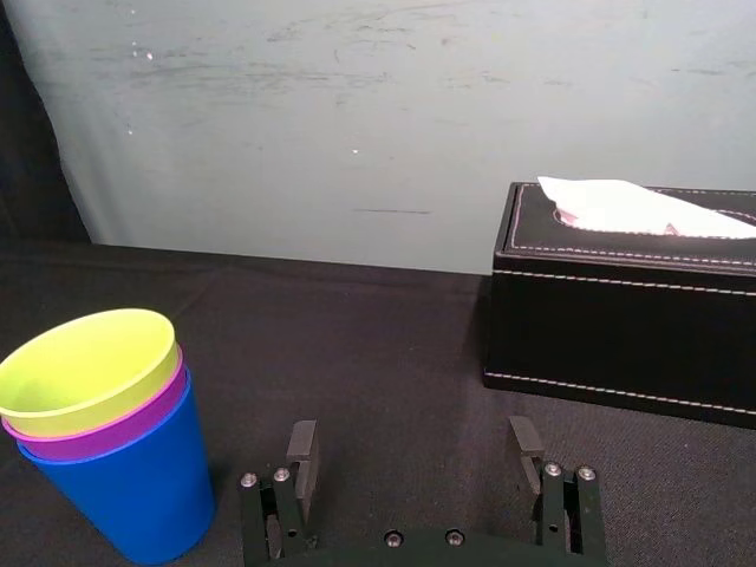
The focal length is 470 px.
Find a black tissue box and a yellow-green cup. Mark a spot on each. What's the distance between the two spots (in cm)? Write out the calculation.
Black tissue box: pixel (636, 321), depth ~ 24.5 cm
Yellow-green cup: pixel (96, 366), depth ~ 20.3 cm
Offset in the image plane ~ 26.1 cm
Depth offset = 24.5 - 20.3 = 4.2 cm
Straight-line distance = sqrt(offset in the image plane**2 + depth offset**2) = sqrt(26.1**2 + 4.2**2) = 26.4 cm
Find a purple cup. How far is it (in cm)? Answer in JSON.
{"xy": [96, 442], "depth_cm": 15.8}
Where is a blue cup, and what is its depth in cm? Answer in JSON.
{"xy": [145, 493], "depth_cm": 18.0}
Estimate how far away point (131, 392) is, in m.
0.160
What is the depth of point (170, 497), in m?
0.190
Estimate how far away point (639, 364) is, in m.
0.257
